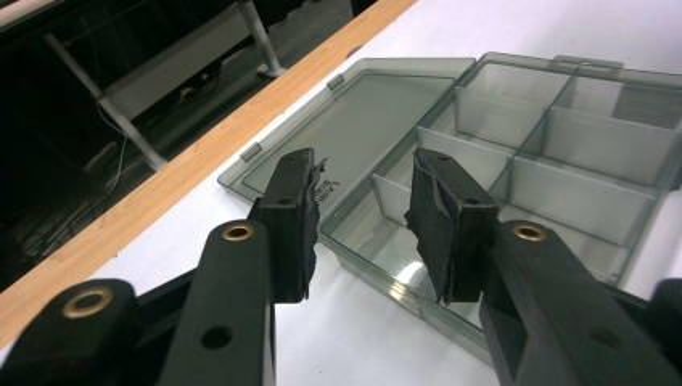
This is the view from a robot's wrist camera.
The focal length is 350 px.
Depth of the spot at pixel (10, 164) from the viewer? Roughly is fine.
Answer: 1.2 m
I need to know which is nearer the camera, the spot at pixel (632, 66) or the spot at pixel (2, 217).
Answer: the spot at pixel (632, 66)
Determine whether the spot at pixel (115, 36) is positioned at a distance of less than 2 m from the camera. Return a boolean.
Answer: true
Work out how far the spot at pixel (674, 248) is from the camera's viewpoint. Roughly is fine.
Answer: 0.2 m
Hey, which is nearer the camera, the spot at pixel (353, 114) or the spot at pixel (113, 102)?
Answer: the spot at pixel (353, 114)
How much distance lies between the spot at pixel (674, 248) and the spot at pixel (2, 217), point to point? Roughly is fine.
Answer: 1.9 m
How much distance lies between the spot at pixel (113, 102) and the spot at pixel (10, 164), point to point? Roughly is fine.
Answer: 0.4 m
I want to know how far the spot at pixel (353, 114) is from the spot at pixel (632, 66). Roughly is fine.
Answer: 0.2 m
